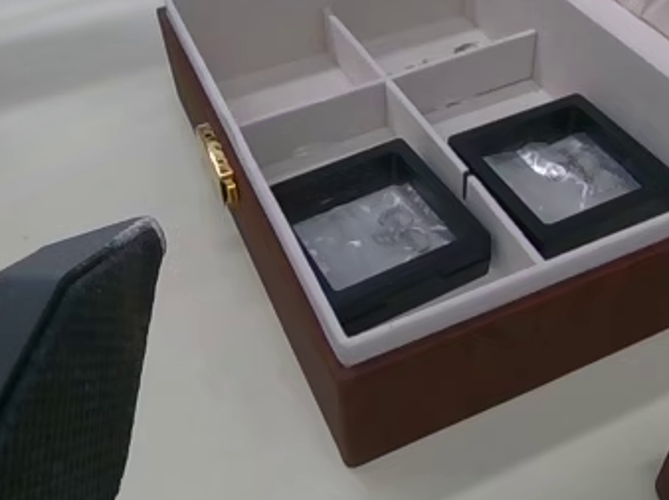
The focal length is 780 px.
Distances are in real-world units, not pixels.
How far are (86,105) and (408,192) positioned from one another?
0.182 metres

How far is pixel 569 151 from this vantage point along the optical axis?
1.039 ft

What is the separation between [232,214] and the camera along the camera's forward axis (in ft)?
1.055

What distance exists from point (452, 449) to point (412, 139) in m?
0.134

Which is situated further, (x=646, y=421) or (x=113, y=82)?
(x=113, y=82)

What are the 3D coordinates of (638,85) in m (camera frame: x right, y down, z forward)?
(0.123, -0.066, 0.303)

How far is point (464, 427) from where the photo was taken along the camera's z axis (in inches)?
10.00

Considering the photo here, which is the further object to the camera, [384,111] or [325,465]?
[384,111]

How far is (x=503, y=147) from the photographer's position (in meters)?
0.319

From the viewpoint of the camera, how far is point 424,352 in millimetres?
216

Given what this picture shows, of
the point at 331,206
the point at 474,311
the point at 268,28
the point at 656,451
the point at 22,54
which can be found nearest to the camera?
the point at 474,311

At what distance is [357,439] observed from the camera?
0.775ft

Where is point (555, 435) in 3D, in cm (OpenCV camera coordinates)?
(7.1, 5.9, 25.1)

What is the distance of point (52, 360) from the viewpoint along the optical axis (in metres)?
0.069

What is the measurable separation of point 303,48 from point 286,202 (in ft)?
0.377

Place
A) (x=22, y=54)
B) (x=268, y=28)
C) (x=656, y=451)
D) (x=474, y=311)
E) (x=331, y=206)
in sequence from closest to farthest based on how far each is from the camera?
(x=474, y=311), (x=656, y=451), (x=331, y=206), (x=268, y=28), (x=22, y=54)

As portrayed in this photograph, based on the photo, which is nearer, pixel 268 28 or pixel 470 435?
pixel 470 435

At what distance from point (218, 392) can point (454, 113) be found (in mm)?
169

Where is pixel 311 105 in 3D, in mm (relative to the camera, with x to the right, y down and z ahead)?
(-10, -62, 328)

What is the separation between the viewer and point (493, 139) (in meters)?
0.316

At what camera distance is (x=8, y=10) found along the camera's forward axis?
0.462 meters

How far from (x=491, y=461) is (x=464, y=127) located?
160 mm

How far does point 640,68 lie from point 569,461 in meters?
0.156
